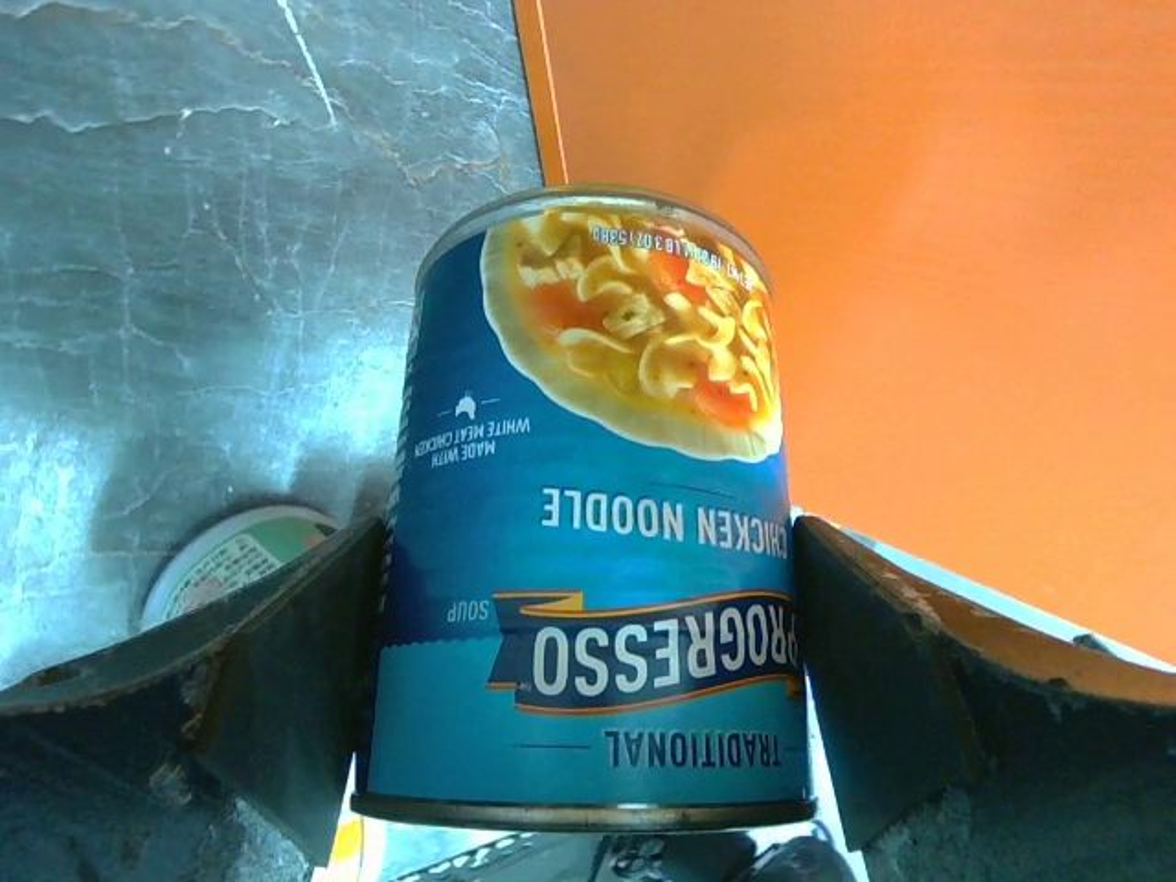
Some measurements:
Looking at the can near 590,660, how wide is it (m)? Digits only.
0.065
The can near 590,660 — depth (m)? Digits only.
0.091
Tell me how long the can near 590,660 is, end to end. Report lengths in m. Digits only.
0.094
